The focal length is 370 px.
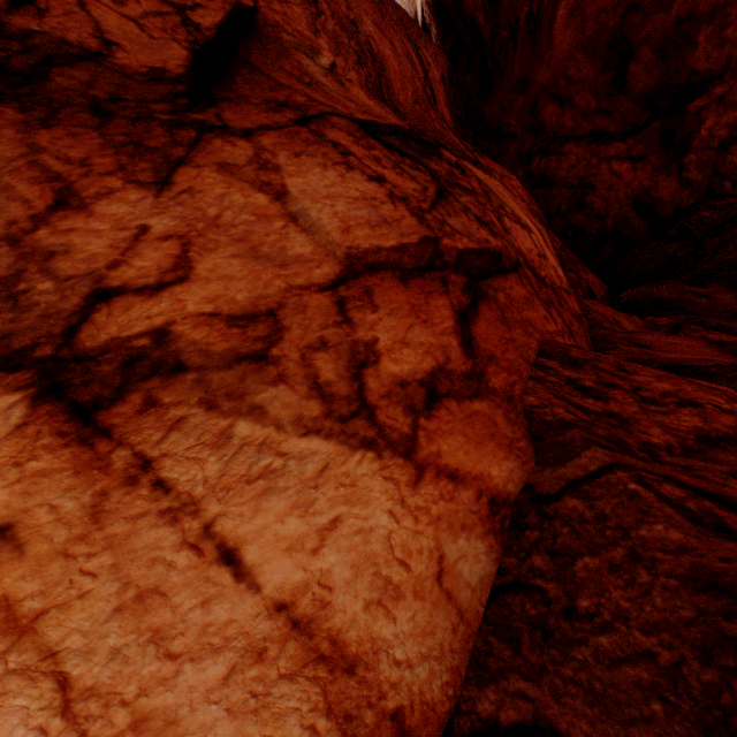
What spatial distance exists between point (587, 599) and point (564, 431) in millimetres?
888

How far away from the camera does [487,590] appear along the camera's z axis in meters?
1.94

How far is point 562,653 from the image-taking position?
5.13 ft

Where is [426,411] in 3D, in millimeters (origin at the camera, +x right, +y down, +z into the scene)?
(331, 246, 2100)

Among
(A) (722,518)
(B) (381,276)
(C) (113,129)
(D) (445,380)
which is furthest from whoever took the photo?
(C) (113,129)

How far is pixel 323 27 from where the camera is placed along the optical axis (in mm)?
5074

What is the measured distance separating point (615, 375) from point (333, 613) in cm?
233

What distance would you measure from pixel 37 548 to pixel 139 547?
0.38 meters

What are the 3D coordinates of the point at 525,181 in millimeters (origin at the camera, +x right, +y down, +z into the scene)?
(4339, -5165, 10172)

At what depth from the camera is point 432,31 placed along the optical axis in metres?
9.88

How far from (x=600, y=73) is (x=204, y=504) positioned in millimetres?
11093

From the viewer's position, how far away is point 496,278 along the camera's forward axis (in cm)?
318

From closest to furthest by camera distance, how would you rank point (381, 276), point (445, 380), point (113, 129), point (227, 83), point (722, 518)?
1. point (722, 518)
2. point (445, 380)
3. point (381, 276)
4. point (113, 129)
5. point (227, 83)

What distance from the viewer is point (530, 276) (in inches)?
146

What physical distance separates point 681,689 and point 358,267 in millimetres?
2485

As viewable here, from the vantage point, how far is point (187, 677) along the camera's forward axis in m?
1.39

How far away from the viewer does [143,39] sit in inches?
133

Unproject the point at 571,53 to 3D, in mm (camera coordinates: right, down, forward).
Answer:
(4529, -7018, 8211)

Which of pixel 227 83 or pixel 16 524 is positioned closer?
pixel 16 524

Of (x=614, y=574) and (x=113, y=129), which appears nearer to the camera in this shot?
(x=614, y=574)

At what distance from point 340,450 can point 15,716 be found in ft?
4.79

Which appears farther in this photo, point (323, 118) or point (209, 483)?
point (323, 118)

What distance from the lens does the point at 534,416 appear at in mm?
2391
